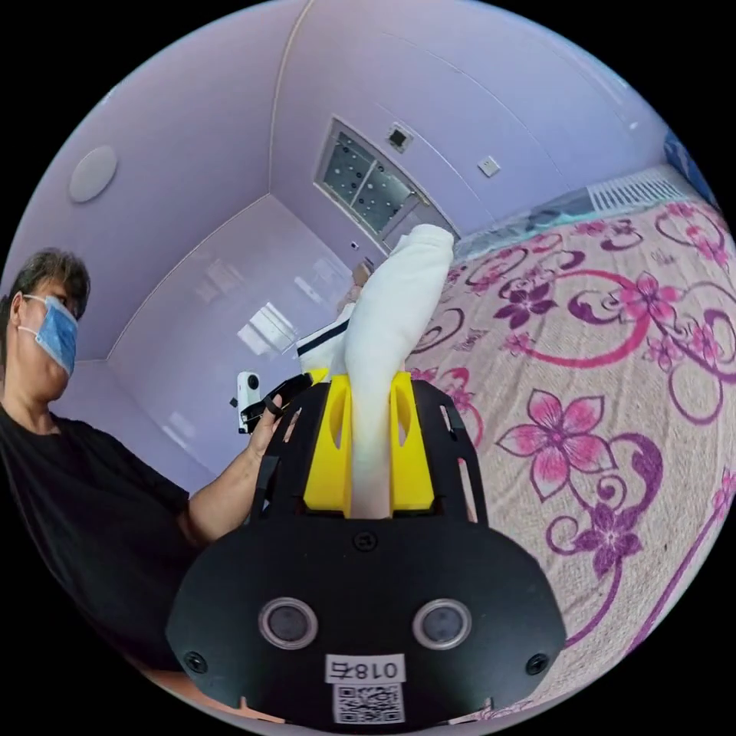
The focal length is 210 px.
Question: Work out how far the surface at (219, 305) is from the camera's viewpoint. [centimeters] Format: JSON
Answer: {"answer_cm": 193.3}

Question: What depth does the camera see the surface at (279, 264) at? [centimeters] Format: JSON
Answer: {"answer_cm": 216.4}

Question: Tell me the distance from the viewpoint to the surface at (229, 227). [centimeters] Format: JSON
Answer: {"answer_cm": 188.1}

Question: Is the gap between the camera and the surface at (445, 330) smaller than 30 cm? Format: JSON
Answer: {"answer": false}

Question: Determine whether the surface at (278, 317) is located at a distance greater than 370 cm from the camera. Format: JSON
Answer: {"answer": false}

